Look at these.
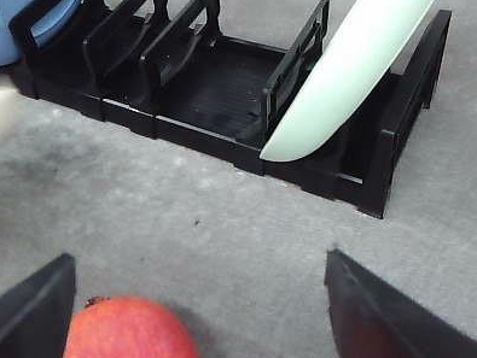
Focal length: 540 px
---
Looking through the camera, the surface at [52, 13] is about 455 millimeters away.
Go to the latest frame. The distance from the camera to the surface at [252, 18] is 501 millimeters.
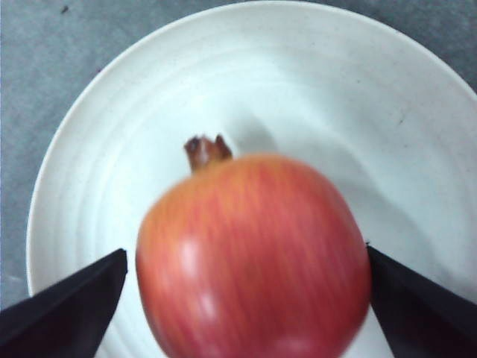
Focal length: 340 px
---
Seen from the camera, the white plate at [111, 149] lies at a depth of 165 millimeters.
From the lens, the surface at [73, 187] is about 161 millimeters away.
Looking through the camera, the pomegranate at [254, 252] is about 85 millimeters away.
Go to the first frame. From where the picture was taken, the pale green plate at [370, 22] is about 236 millimeters away.
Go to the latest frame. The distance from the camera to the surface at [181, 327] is 84 millimeters.
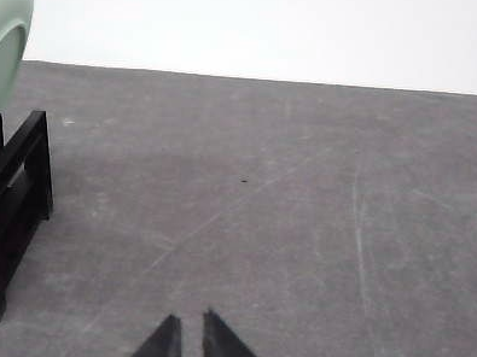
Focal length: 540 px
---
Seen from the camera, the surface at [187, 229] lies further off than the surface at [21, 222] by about 57 millimeters.
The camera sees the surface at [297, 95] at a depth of 678 millimeters.
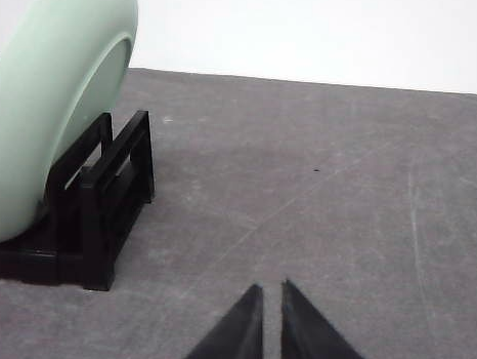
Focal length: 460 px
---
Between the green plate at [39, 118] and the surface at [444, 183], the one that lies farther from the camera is the surface at [444, 183].
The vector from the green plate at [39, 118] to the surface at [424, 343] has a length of 246 millimeters.
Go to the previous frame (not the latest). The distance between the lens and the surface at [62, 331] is 285 millimeters.
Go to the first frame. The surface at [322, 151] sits 355 millimeters from the camera.
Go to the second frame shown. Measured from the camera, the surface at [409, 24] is 155 millimeters away.
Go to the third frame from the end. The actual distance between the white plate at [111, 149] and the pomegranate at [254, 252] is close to 109 millimeters.
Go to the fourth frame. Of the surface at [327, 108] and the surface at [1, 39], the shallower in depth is the surface at [327, 108].
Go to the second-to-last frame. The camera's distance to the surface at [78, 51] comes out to 694 millimeters.
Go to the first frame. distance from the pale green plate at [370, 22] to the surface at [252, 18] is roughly 281 millimeters
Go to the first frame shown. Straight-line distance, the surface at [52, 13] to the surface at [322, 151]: 267 millimeters.
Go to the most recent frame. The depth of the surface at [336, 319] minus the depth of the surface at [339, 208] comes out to -113 millimeters.
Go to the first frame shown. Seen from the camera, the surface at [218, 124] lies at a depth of 412 millimeters.
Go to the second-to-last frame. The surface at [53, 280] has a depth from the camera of 321 millimeters.
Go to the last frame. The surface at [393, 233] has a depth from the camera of 368 millimeters.
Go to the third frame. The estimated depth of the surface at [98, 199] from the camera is 410 millimeters.
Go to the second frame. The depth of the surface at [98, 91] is 151 millimeters.
